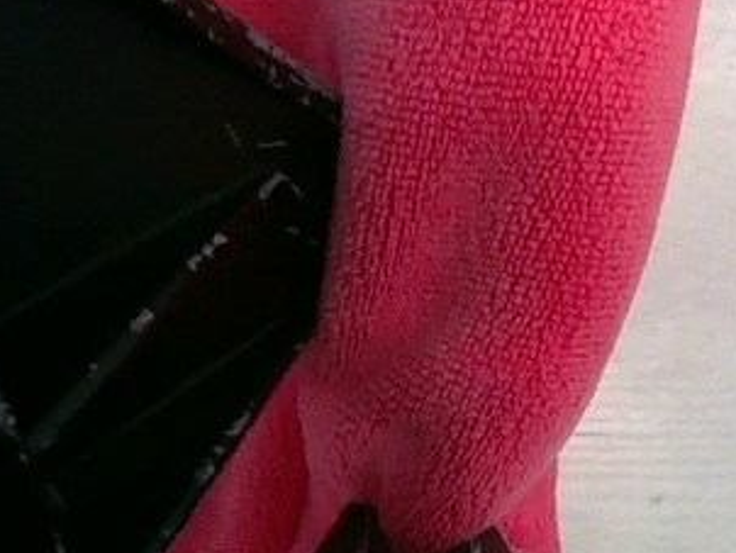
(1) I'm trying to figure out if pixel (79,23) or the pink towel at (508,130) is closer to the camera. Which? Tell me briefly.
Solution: Pixel (79,23).
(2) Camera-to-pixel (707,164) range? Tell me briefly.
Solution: 173 mm, roughly.
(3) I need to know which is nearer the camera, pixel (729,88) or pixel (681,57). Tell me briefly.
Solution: Pixel (681,57), I think.
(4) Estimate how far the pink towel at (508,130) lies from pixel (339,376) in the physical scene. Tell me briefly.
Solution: Roughly 37 mm in a straight line.
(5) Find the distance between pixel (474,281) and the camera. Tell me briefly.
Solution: Maybe 116 mm.
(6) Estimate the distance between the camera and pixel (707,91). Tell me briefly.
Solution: Looks like 171 mm.
